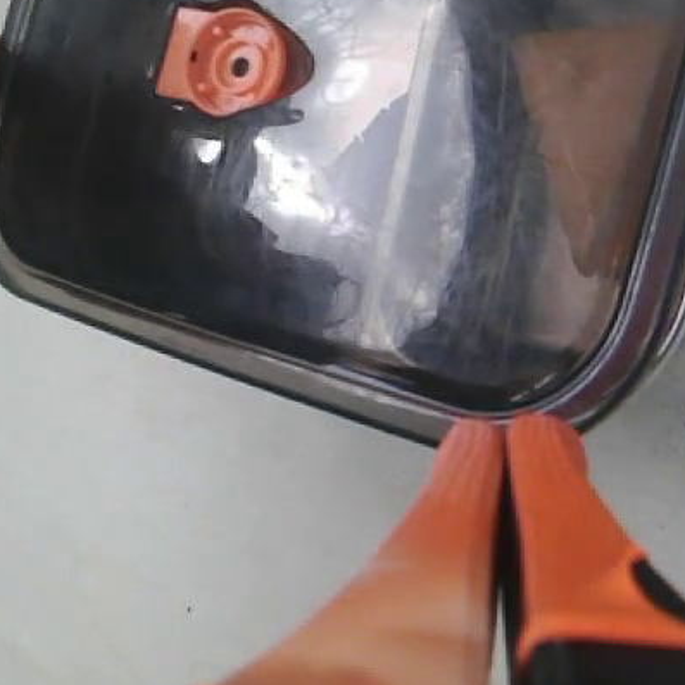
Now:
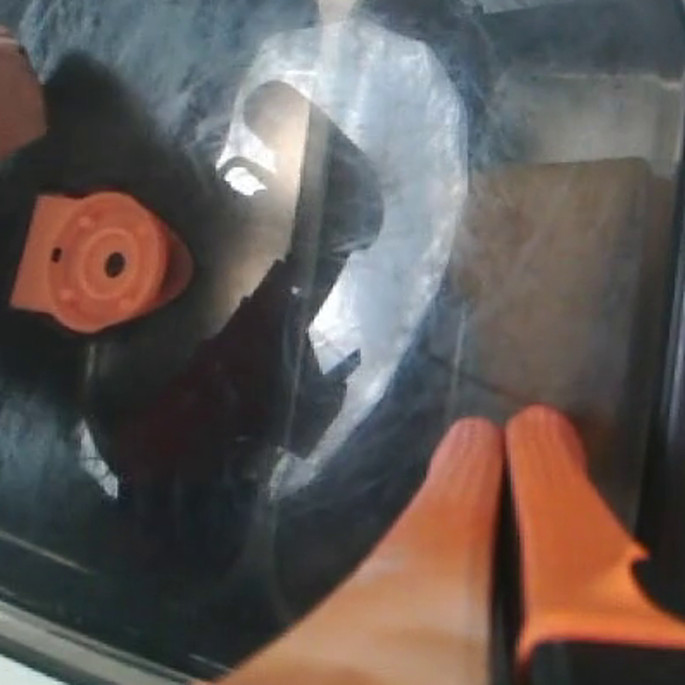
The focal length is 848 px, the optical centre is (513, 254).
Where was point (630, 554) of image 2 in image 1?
on the gripper
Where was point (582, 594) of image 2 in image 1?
on the gripper
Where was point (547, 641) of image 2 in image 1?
on the gripper
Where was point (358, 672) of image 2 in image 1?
on the gripper
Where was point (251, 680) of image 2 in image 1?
on the gripper
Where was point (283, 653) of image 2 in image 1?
on the gripper
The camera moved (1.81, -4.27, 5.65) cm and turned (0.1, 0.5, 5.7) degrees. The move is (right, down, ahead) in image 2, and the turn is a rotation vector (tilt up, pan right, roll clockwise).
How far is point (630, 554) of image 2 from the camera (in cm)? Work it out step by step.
In image 1: it moves with the camera, so can't triangulate
Depth ≈ 8.3 cm
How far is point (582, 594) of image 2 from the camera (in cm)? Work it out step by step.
In image 1: it moves with the camera, so can't triangulate
Depth ≈ 7.5 cm
